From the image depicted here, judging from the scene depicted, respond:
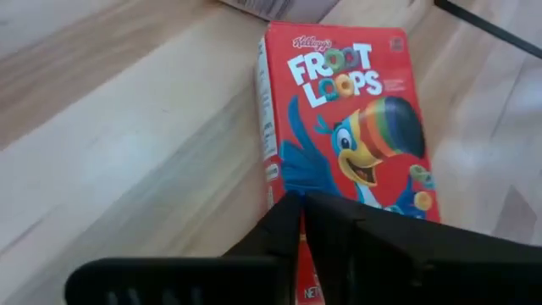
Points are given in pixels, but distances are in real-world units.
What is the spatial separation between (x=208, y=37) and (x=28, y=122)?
8.1 cm

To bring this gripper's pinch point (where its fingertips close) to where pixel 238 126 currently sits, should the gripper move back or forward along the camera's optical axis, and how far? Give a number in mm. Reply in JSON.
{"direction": "forward", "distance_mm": 24}

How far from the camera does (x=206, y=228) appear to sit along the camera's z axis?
0.12 m

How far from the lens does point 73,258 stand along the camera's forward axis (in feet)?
0.34

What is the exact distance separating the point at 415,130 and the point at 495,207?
139 millimetres

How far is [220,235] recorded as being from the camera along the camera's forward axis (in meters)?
0.12

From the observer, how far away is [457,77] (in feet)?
0.65

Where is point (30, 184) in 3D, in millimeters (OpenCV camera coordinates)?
(-90, 11, 101)

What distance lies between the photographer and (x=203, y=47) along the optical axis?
130 mm

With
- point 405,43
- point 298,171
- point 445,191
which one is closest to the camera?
point 298,171

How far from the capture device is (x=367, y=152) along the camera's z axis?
0.11m

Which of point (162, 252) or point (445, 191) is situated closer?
point (162, 252)

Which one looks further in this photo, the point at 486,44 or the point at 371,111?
the point at 486,44

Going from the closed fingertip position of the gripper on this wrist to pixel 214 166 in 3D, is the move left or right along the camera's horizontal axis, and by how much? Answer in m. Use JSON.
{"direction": "left", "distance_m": 0.037}

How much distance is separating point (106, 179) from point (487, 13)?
0.960ft

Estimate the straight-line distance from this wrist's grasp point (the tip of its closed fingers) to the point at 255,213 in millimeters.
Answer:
31

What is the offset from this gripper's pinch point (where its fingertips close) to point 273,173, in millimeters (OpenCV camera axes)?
(-10, -12, 1)

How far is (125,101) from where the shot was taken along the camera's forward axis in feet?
0.38

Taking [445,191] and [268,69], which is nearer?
[268,69]

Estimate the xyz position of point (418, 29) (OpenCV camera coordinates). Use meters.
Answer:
(0.101, -0.088, 0.189)

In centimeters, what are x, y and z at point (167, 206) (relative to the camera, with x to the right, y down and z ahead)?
(-4.6, 2.2, 11.8)

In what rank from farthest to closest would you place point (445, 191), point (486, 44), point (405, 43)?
point (486, 44) → point (445, 191) → point (405, 43)

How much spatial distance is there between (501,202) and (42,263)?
10.82 inches

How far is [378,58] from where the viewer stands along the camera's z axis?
0.12 m

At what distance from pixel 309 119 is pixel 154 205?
0.243 feet

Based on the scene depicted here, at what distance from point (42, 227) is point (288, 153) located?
95mm

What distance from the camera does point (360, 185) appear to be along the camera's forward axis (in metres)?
0.11
